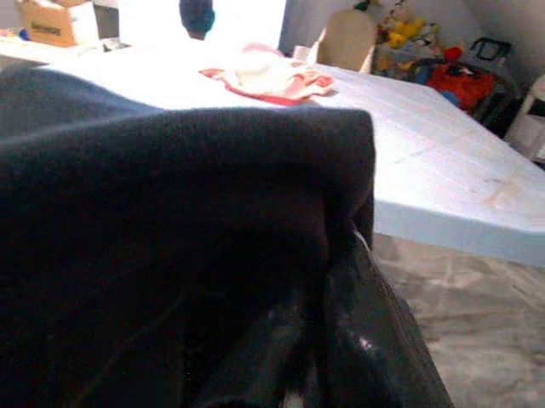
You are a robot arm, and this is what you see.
the surface at [450, 171] camera distance:
44 centimeters.
farther one between the surface at [136, 70] and the surface at [122, 83]:
The surface at [136, 70].
direct distance the surface at [136, 70]–the surface at [483, 232]:
59 centimeters.
the surface at [483, 232] depth from viewpoint:
35 centimeters.
3D dist the surface at [488, 192] to the surface at [445, 146]:
14 centimeters.
the surface at [445, 146] z-depth:
53 centimeters.
camera-nearest of the surface at [488, 192] and the surface at [302, 82]:
The surface at [488, 192].
